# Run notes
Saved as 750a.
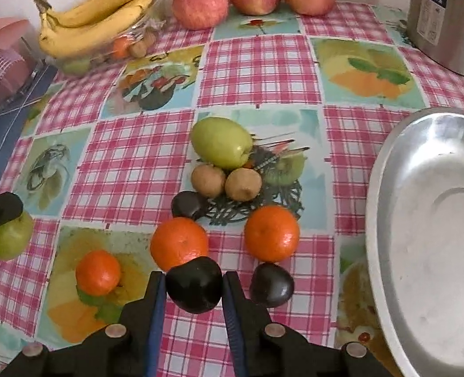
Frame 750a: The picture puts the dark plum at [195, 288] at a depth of 11.1 centimetres.
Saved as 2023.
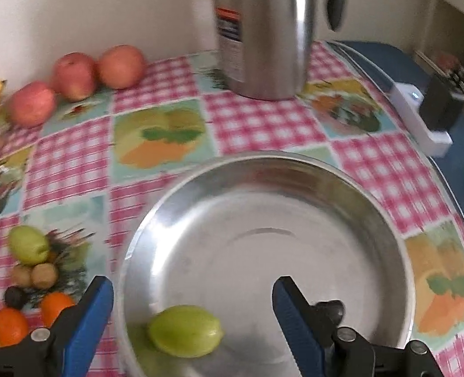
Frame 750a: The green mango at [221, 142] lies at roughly 19.8 centimetres from the camera.
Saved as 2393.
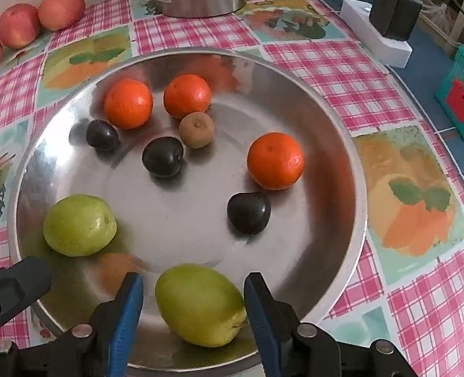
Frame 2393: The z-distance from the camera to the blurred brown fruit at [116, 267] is 15.7 centimetres.
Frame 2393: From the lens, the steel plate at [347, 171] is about 15.8 centimetres away.
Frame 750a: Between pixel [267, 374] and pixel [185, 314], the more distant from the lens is pixel [185, 314].
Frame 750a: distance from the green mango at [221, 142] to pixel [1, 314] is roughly 29.0 centimetres
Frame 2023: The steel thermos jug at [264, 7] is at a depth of 24.6 centimetres.
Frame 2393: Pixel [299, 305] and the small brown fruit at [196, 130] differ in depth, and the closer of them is pixel [299, 305].
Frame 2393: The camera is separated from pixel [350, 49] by 26.3 centimetres.
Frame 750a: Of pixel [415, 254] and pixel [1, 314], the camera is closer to pixel [415, 254].
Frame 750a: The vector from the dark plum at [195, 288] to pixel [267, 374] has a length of 5.5 centimetres.
